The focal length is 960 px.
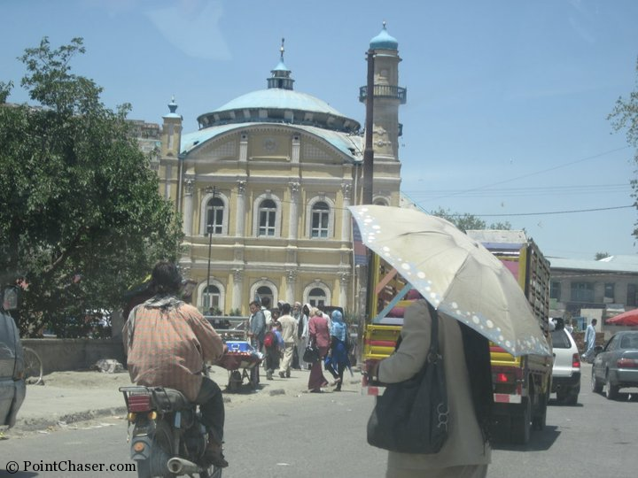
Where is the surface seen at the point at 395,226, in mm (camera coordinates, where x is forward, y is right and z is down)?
(5574, 445, -75)

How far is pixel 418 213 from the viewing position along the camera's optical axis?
580 cm

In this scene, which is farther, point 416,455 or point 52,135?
point 52,135

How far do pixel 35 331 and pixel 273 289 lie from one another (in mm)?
33582

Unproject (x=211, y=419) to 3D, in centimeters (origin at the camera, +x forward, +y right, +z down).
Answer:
(679, -76, 127)

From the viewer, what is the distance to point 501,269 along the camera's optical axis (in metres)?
5.49

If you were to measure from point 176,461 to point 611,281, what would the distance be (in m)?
74.4

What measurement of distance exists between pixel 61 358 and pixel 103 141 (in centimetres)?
520

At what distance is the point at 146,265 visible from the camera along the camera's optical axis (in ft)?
84.6

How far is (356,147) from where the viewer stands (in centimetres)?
5947

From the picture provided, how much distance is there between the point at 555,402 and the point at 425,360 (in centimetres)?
1516

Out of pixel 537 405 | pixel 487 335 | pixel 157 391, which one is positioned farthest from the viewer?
pixel 537 405

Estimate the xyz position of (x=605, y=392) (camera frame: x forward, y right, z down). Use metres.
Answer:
(22.75, 6.79, 3.64)

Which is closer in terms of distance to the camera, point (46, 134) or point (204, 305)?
point (46, 134)

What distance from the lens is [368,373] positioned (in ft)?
19.0

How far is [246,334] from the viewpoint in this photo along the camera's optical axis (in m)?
25.6

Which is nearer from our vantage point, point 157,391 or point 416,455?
point 416,455

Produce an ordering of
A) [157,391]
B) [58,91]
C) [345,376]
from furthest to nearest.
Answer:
[345,376] > [58,91] > [157,391]

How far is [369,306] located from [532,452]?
305 cm

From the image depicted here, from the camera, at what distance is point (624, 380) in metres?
19.9

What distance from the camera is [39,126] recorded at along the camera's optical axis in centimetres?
2145

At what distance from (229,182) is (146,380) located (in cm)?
5120

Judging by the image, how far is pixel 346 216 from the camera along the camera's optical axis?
189ft
